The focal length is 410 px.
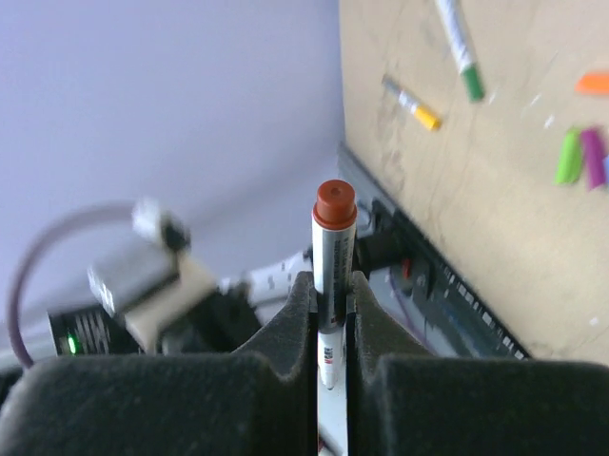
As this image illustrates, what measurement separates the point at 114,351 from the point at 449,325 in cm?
41.7

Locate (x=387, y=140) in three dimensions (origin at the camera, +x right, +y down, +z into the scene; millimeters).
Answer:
(127, -134, 619)

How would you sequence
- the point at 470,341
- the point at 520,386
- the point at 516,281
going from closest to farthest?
the point at 520,386, the point at 516,281, the point at 470,341

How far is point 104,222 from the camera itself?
816mm

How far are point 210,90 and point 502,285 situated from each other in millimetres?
571

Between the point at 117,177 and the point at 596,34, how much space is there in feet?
2.442

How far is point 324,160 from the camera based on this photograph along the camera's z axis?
0.873m

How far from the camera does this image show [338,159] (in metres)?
0.876

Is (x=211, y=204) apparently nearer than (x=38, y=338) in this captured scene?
Yes

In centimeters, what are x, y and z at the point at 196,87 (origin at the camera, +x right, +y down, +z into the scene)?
(-18.4, -24.1, 72.3)

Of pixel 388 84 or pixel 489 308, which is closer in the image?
pixel 489 308

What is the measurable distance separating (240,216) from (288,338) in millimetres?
823

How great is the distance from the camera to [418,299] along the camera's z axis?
2.083 feet

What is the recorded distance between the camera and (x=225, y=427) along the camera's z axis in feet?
0.104

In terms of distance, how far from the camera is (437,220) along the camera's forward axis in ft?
1.739

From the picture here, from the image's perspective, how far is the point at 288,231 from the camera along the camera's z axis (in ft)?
3.138

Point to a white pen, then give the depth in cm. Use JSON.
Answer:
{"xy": [335, 252], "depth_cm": 10.3}

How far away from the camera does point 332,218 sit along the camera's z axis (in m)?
0.096
